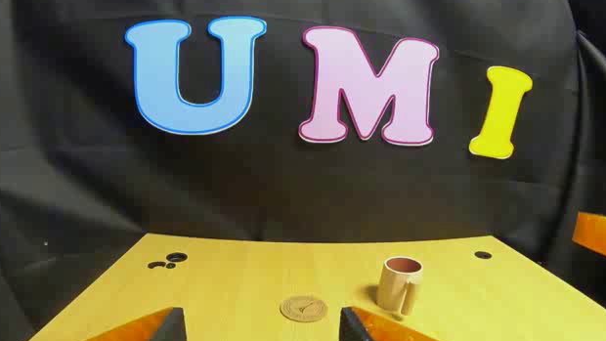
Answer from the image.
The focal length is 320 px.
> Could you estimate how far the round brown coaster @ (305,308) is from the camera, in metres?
0.537 m
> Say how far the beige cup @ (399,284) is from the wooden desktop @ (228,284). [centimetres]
34.1 cm
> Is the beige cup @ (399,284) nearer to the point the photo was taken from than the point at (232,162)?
Yes
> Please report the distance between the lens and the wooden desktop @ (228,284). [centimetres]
59.1 cm
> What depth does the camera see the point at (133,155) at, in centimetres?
71.4 cm
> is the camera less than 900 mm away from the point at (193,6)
Yes
